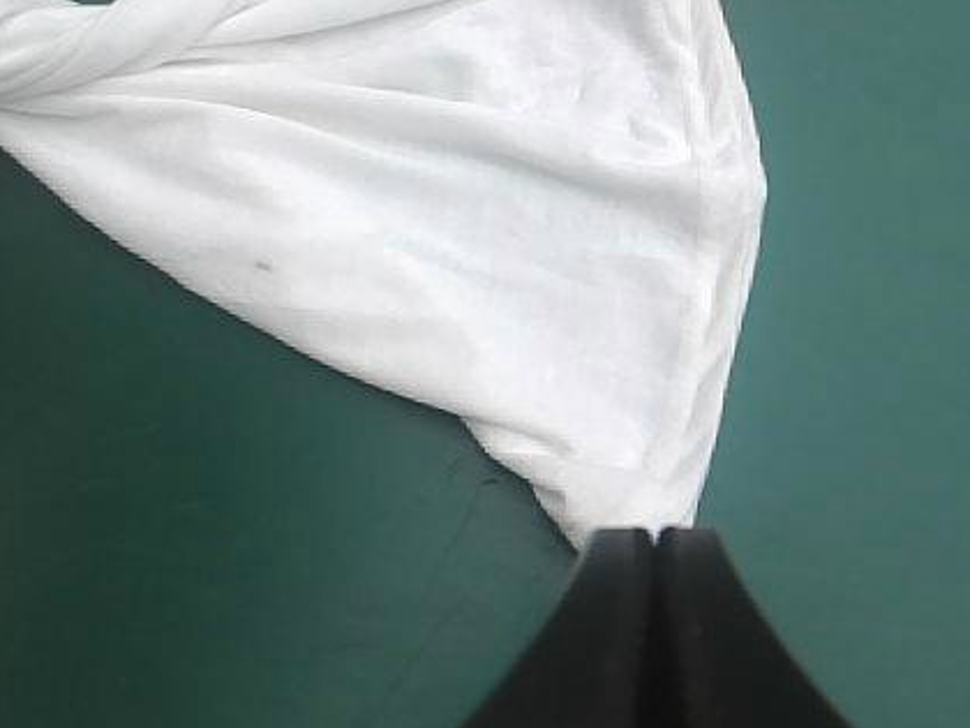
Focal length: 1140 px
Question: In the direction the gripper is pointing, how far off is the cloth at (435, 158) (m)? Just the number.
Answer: 0.308

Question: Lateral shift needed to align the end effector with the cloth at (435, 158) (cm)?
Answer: 7.8 left

